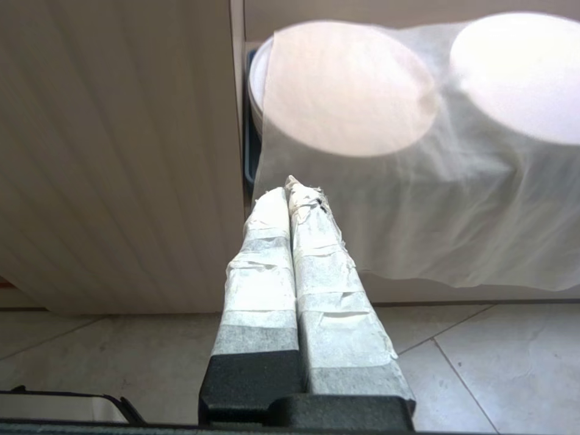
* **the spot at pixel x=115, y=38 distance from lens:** 261 millimeters.
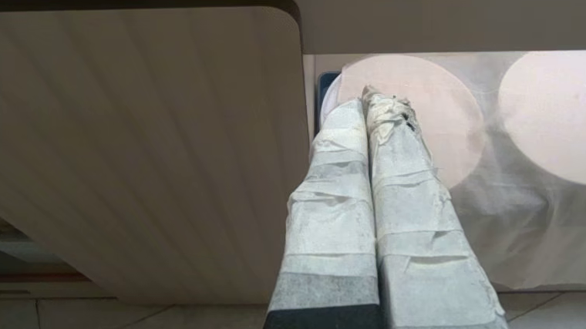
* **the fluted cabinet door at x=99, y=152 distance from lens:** 490 millimeters.
